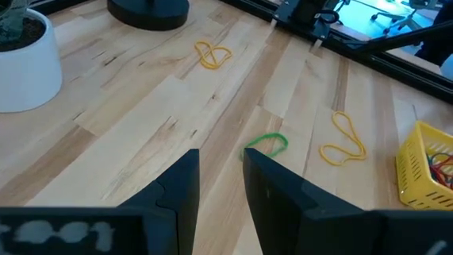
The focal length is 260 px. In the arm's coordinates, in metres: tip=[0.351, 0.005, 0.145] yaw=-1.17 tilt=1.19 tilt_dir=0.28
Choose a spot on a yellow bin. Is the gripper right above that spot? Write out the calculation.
Yellow bin: at (424, 193)
Going straight down, the gripper lands: below the image
Gap right in the image ≈ 0.278 m
Gap up in the image ≈ 0.083 m
Image right, in the arm's axes = (cos(yaw), sin(yaw)) = (cos(-1.17), sin(-1.17)) = (0.390, -0.921)
Image up, in the arm's axes = (-sin(yaw), cos(yaw)) = (0.921, 0.390)
Move = gap right × image right + gap up × image up = 0.278 × (0.390, -0.921) + 0.083 × (0.921, 0.390) = (0.185, -0.224) m
Target = tip + move = (0.351, 0.005) + (0.185, -0.224) = (0.536, -0.219) m
Length of the move = √(0.185² + (-0.224)²) = 0.291 m
Lined up (within 0.02 m)? 0.291 ≥ 0.02, so no
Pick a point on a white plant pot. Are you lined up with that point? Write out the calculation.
White plant pot: at (9, 81)
Going straight down, the gripper lands: below the image
Gap right in the image ≈ -0.175 m
Gap up in the image ≈ 0.137 m
Image right, in the arm's axes = (cos(yaw), sin(yaw)) = (cos(-1.17), sin(-1.17)) = (0.390, -0.921)
Image up, in the arm's axes = (-sin(yaw), cos(yaw)) = (0.921, 0.390)
Move = gap right × image right + gap up × image up = -0.175 × (0.390, -0.921) + 0.137 × (0.921, 0.390) = (0.058, 0.215) m
Target = tip + move = (0.351, 0.005) + (0.058, 0.215) = (0.409, 0.220) m
Length of the move = √(0.058² + 0.215²) = 0.223 m
Lined up (within 0.02 m)? 0.223 ≥ 0.02, so no
